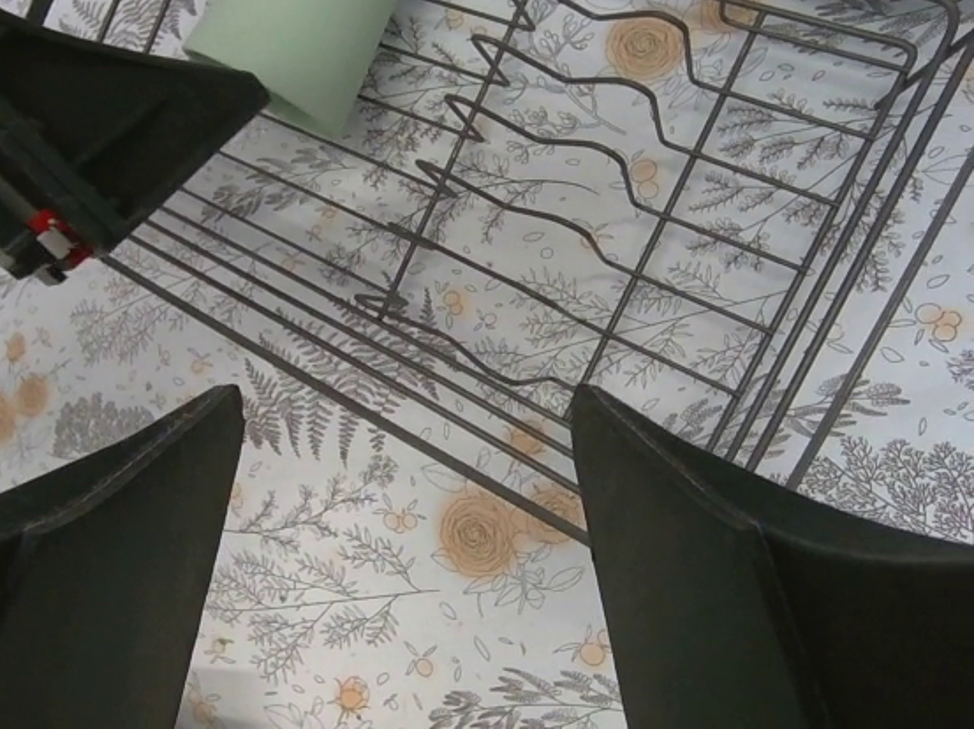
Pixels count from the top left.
If you faced the camera, which of your ears, right or left, would be farther from the pale green cup?
Answer: left
If the image is split into two equal columns numbered 0 and 1 from the right, which holds the pale green cup, column 1 or column 0?
Answer: column 1
